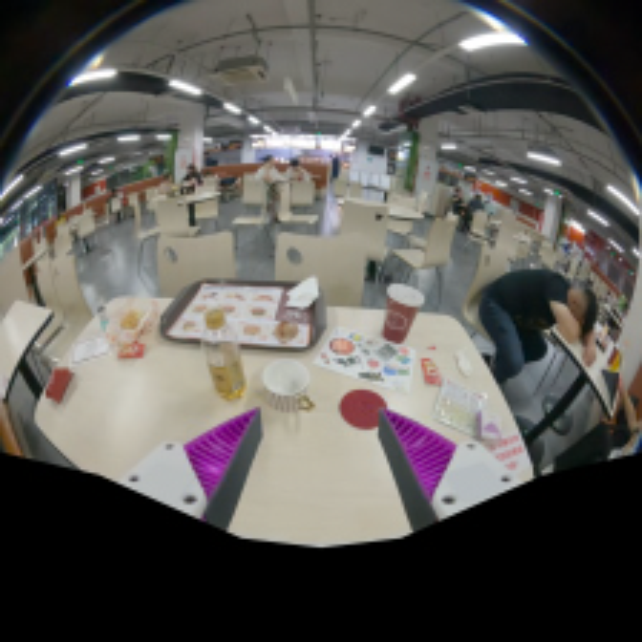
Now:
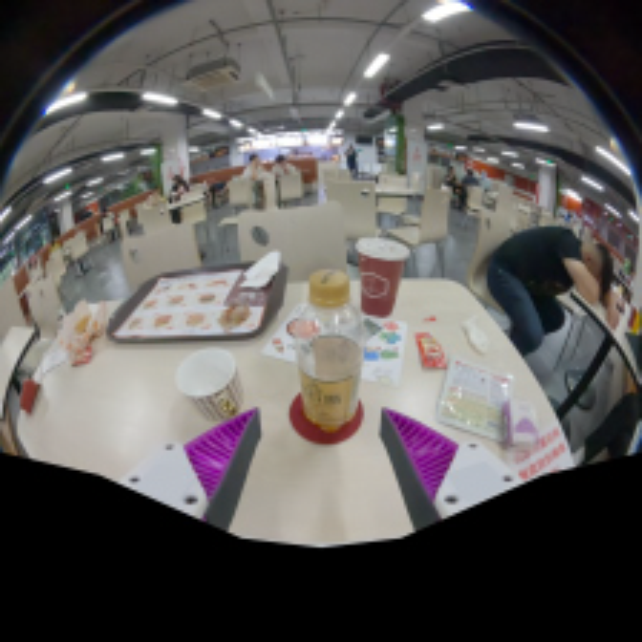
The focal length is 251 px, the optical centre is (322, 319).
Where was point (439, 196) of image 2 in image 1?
[446, 225]
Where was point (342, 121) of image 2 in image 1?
[357, 130]
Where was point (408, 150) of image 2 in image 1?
[419, 167]
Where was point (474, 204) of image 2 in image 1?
[477, 229]
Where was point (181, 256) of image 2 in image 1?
[216, 263]
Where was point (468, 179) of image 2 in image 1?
[474, 202]
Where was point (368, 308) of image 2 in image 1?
[388, 335]
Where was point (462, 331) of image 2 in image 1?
[454, 359]
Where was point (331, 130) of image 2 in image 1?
[345, 137]
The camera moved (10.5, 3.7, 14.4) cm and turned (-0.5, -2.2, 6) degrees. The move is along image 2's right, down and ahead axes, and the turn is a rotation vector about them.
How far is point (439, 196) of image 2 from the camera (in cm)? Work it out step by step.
In image 1: (446, 225)
Lens distortion: too large to triangulate
Depth ~ 152.1 cm
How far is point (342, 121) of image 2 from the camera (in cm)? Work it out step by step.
In image 1: (357, 130)
Lens distortion: too large to triangulate
Depth ~ 560.2 cm
